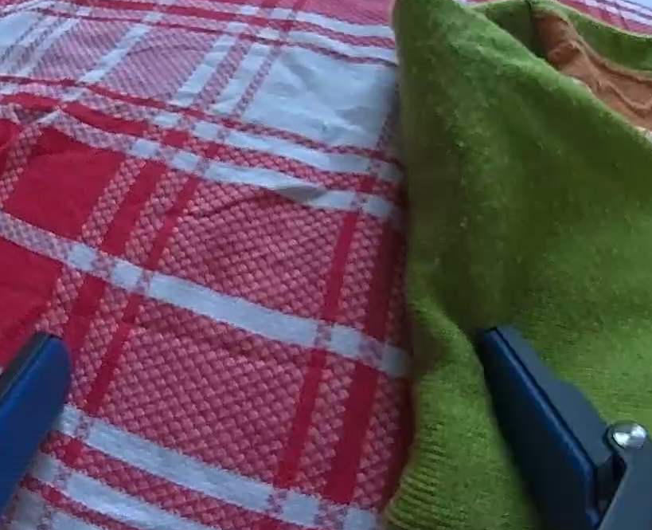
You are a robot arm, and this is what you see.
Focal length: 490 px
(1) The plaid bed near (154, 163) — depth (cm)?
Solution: 13.7 centimetres
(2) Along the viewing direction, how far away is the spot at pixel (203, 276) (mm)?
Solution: 121 millimetres
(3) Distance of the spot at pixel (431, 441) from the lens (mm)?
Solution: 94 millimetres
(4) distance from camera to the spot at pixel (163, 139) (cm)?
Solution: 14.2 centimetres
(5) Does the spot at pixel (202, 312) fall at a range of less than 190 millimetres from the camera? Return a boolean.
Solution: true
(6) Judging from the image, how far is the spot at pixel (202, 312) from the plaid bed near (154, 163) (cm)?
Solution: 5.2 centimetres
